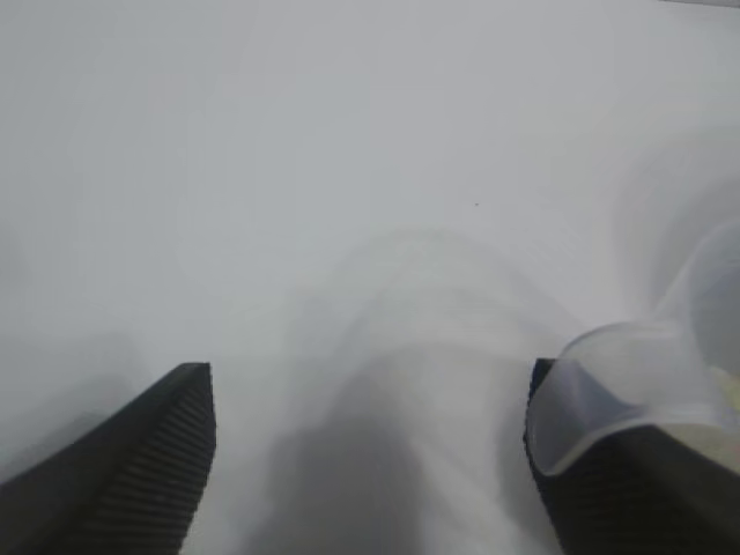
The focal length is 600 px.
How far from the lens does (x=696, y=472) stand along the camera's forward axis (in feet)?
0.261

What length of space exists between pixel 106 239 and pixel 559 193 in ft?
0.570

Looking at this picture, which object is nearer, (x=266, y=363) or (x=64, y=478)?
(x=64, y=478)

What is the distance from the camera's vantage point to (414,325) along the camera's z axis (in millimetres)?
196

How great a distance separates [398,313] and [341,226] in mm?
44

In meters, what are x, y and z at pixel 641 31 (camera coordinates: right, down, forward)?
(0.147, -0.135, 0.343)

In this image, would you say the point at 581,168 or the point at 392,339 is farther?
the point at 581,168

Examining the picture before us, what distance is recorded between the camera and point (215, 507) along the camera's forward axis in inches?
6.14

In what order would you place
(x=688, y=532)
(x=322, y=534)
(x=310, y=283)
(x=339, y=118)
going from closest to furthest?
(x=688, y=532)
(x=322, y=534)
(x=310, y=283)
(x=339, y=118)

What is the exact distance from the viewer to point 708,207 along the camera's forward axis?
0.824ft

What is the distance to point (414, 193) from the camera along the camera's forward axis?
0.236 meters

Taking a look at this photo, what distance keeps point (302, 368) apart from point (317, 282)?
0.109 feet

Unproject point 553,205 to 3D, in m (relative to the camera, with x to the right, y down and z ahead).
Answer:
(0.069, -0.025, 0.241)

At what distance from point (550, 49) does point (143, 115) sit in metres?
0.209

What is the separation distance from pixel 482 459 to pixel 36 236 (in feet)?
0.542

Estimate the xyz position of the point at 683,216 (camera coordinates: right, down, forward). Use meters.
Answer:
(0.123, -0.021, 0.246)

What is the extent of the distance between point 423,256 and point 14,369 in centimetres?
13.3

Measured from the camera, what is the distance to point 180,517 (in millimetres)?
105

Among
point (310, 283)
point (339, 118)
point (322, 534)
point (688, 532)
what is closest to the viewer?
point (688, 532)

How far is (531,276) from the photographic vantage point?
0.707 ft

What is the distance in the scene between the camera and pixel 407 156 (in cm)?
25.1

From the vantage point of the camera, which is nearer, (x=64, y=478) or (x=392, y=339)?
(x=64, y=478)

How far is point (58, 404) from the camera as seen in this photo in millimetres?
169
